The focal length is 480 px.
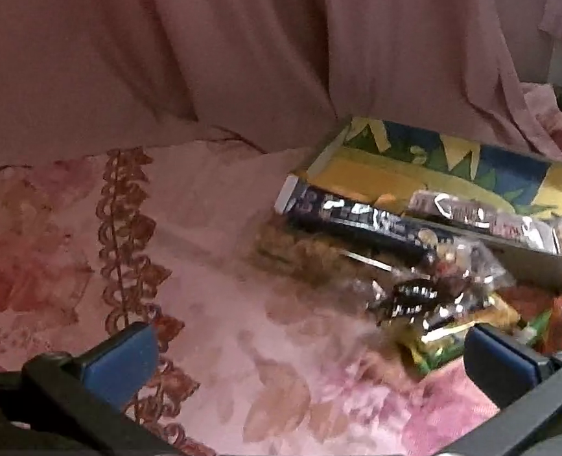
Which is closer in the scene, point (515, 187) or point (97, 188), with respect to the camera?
point (97, 188)

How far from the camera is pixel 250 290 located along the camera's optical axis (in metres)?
0.34

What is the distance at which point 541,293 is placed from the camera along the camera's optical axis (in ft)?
1.21

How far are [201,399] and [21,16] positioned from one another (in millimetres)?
499

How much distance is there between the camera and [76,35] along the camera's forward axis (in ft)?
1.77

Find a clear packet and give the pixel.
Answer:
(483, 215)

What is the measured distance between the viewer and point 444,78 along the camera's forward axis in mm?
689

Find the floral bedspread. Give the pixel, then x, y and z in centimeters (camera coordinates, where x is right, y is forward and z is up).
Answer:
(114, 280), at (-12.0, 32.9, -3.8)

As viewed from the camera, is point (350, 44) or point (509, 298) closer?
point (509, 298)

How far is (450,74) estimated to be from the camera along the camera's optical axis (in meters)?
0.69

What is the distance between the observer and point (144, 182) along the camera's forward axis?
17.61 inches

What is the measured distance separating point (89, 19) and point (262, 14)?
230 millimetres

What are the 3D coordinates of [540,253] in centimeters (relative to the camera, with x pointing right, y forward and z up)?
(21.3, 35.4, -2.3)

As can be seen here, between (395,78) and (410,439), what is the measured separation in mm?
583

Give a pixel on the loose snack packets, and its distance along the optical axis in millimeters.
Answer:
(444,312), 311 millimeters

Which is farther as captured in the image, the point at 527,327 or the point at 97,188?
the point at 97,188

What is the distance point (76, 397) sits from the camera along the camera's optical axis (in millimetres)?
80

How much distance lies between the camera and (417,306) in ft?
1.02

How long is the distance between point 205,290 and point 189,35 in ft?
1.18

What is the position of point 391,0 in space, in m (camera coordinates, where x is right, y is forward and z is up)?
(0.162, 0.649, 0.341)

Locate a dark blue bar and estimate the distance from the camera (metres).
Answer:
(360,221), 0.350 metres
